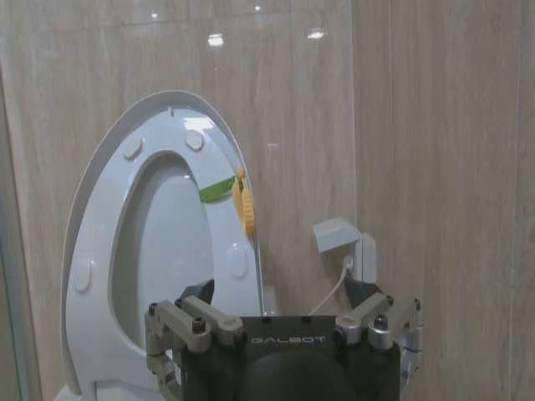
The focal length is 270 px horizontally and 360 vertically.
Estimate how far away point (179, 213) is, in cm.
57.6
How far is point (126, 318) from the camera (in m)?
0.549
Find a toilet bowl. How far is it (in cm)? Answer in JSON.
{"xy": [156, 227], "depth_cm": 57.8}
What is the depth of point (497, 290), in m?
0.329
